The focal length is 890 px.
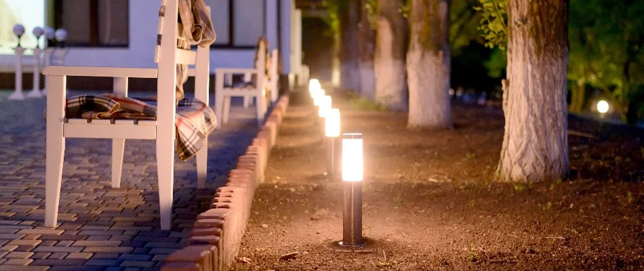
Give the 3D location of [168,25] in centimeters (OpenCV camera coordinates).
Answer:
(-88, -63, 515)

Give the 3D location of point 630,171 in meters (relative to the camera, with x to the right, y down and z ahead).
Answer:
(2.74, 0.32, 7.94)

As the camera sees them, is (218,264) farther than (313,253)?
No

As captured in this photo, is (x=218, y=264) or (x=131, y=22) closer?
(x=218, y=264)

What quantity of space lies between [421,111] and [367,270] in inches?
339

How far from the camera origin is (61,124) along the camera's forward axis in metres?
5.13

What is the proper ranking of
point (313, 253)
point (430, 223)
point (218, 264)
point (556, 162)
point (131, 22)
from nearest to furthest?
1. point (218, 264)
2. point (313, 253)
3. point (430, 223)
4. point (556, 162)
5. point (131, 22)

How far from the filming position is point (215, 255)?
3.87 meters

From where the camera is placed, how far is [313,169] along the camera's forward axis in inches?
338

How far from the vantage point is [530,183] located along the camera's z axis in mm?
7234

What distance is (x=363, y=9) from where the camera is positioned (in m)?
23.4

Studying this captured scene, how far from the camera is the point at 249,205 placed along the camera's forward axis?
5.93m

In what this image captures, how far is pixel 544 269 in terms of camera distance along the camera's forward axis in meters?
4.50

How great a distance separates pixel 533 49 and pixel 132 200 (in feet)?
11.6

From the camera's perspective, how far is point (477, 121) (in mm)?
14930

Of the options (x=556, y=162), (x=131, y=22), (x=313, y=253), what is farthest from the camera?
(x=131, y=22)

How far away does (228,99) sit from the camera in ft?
43.0

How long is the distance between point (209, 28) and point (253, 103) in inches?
486

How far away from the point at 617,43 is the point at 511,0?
19454 mm

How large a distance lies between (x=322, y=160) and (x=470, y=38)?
18929 millimetres

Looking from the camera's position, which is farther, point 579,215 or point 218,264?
point 579,215

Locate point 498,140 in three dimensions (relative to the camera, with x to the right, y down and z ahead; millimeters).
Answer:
(2167, 62, 10977)

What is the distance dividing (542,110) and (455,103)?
1631cm
